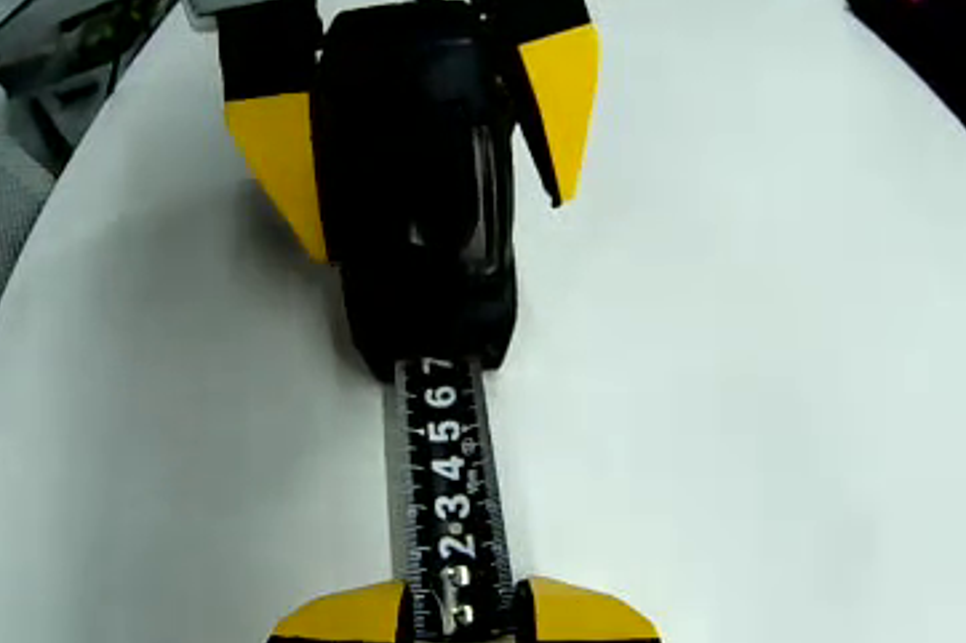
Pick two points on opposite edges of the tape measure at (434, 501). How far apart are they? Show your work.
Real size ~ 2.3 cm
Endpoints: (399, 507), (497, 492)
Size in the image = sqrt((497 - 399)**2 + (507 - 492)**2) = 99 px
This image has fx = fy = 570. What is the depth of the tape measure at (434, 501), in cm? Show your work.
Depth = focal length * real size / size in the image = 570 * 2.3 / 99 = 13.2 cm
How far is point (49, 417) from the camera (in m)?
0.16
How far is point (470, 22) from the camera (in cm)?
12.1
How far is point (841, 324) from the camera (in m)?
0.17
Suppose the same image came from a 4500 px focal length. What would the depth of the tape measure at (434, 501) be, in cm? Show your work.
Depth = focal length * real size / size in the image = 4500 * 2.3 / 99 = 104.5 cm
